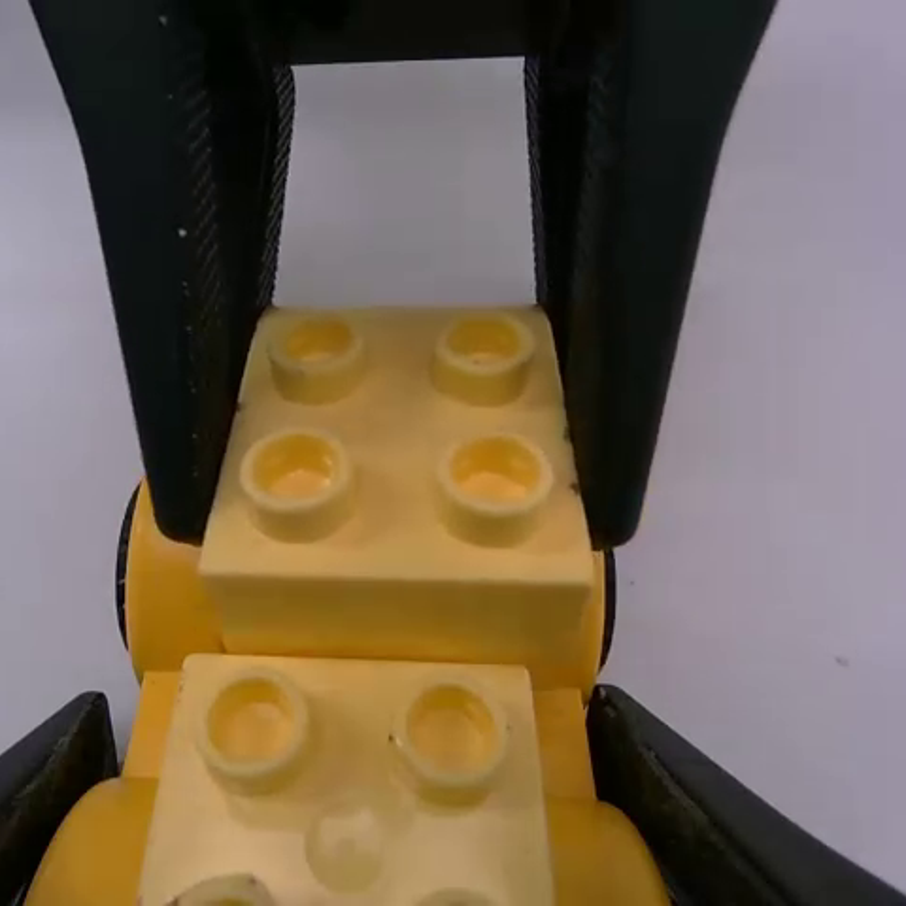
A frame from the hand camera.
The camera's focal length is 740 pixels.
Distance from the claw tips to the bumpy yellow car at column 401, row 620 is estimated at 0.036 metres.
